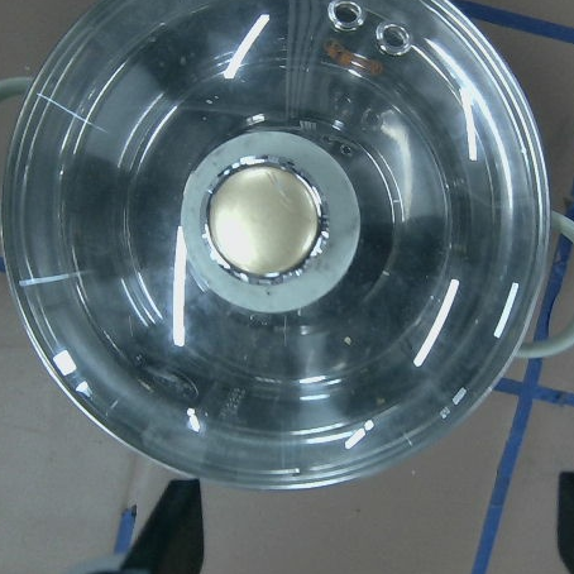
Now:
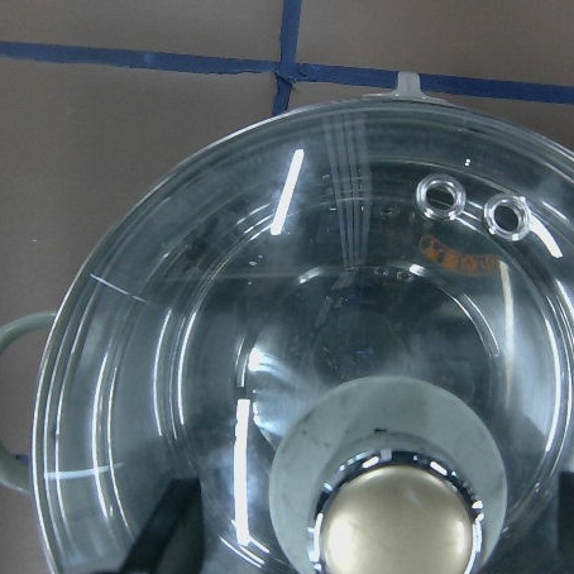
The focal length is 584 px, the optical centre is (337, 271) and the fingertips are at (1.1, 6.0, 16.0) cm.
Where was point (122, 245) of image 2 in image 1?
[109, 14]
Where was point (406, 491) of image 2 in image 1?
[275, 183]
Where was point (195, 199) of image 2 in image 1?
out of view
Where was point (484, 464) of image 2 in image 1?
[345, 208]
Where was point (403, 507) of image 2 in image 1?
[271, 193]
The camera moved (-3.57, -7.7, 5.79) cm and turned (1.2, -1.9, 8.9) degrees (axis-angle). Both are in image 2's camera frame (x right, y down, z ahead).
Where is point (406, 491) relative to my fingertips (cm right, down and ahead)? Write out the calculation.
In image 1: (275, 183)
Lens distortion: small
With the camera's turn undone = (275, 183) rotated by (-1.2, 1.9, -8.9) degrees = (283, 205)
Disparity in y = 205 - 491 = -286 px
Pixels from centre = 205 - 271 = -66 px
Depth = (focal length * move down - pixels from centre * move ahead) / disparity = (584 * (-7.7) - (-66) * 5.79) / (-286) = (-4496.8 - (-382.14)) / (-286) = -4114.66 / (-286) = 14.4 cm
Right of the camera = (x - centre x) * depth / focal length = (406 - 337) * 14.4 / 584 = 1.7 cm
Down from the camera = (y - centre y) * depth / focal length = (491 - 271) * 14.4 / 584 = 5.4 cm
From the fingertips = (right, down, depth) - fingertips = (1.7, 5.4, 14.4) - (1.1, 6.0, 16.0) = (0.6, -0.6, -1.6) cm
Between the fingers? yes
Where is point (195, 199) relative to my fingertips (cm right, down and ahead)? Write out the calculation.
In image 1: out of view, so can't triangulate
Estimated depth: about 20.7 cm
Right of the camera = (x - centre x) * depth / focal length = (195 - 337) * 20.7 / 584 = -5.0 cm
Down from the camera = (y - centre y) * depth / focal length = (199 - 271) * 20.7 / 584 = -2.6 cm
From the fingertips = (right, down, depth) - fingertips = (-5.0, -2.6, 20.7) - (1.1, 6.0, 16.0) = (-6.1, -8.6, 4.7) cm
Between the fingers? no
